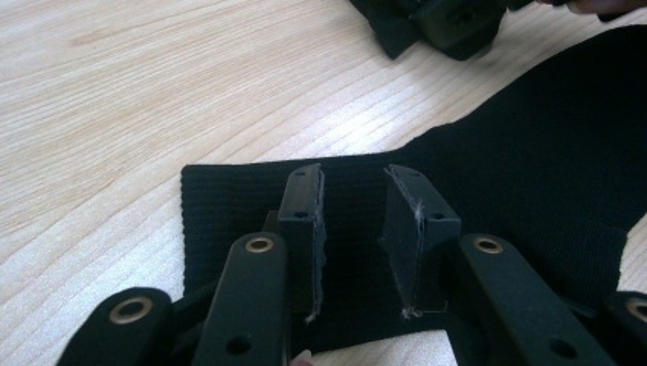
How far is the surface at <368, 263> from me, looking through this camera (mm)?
105 mm from the camera.
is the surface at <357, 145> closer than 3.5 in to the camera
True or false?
False.
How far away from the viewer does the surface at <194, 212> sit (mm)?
Estimated at 113 mm.
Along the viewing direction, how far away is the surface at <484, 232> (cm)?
Around 12.0 cm.
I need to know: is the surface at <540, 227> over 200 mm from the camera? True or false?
False.
